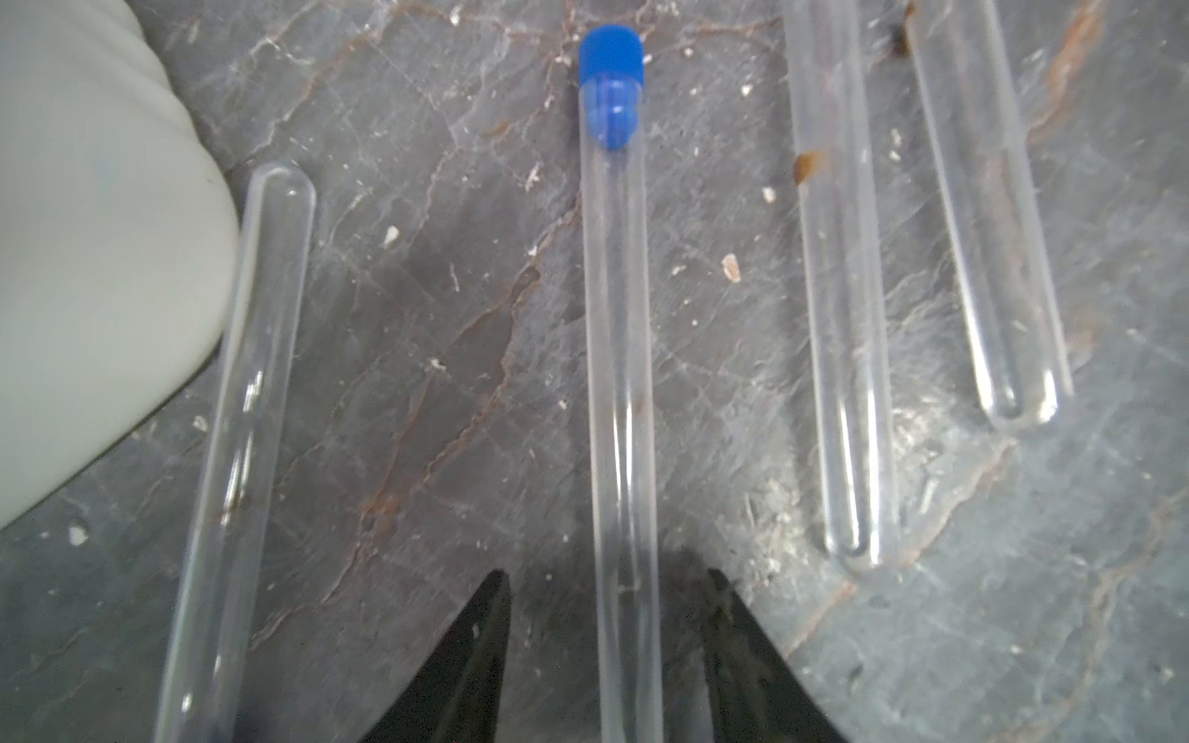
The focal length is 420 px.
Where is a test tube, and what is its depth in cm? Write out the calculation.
Pixel: (617, 342)
Edges: (588, 385), (651, 383)
Span in the image = sqrt((651 - 588)^2 + (385 - 383)^2) = 63 px
True span: about 1.5 cm
Depth = focal length * true span / span in the image = 420 * 1.5 / 63 = 10.0 cm
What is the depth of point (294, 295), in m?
0.11
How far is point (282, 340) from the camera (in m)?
0.11
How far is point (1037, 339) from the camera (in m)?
0.09
